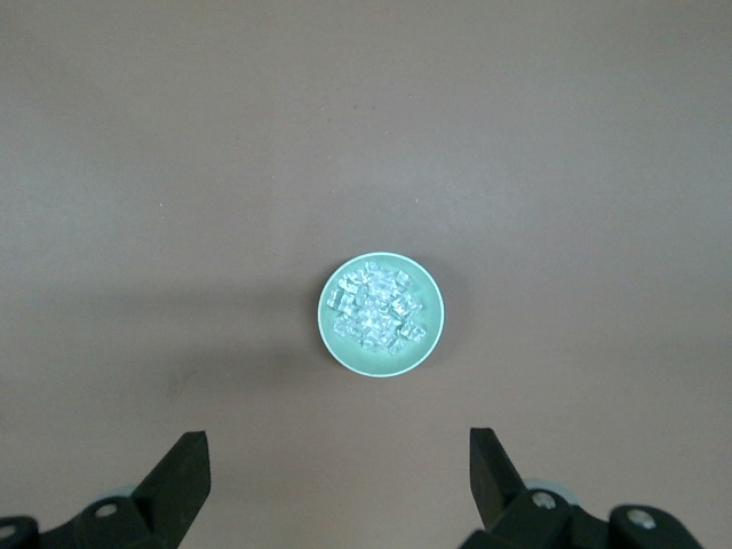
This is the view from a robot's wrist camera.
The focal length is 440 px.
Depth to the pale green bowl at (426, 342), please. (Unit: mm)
It's roughly 489 millimetres from the lens.
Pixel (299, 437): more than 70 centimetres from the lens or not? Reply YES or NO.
NO
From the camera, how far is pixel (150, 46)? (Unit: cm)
It's 49.2 centimetres away.
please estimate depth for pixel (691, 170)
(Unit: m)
Roughly 0.520 metres from the viewpoint.
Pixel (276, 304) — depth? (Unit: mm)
The depth is 520 millimetres.
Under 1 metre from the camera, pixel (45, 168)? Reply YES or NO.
YES
